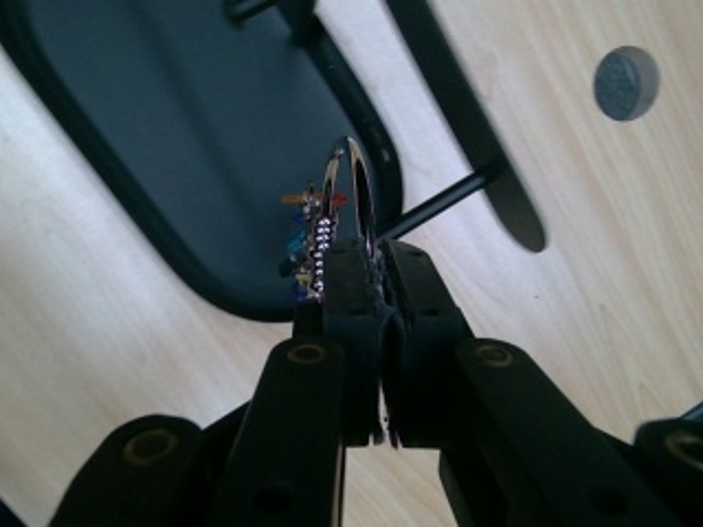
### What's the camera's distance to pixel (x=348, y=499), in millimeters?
roughly 356 millimeters

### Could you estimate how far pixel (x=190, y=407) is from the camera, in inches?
roughly 12.8 inches

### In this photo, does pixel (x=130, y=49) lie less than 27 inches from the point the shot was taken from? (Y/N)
Y

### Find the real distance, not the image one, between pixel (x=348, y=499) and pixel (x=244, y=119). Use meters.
roughly 0.281 meters

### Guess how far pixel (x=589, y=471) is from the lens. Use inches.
roughly 2.0 inches

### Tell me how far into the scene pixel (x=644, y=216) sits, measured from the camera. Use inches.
roughly 13.9 inches

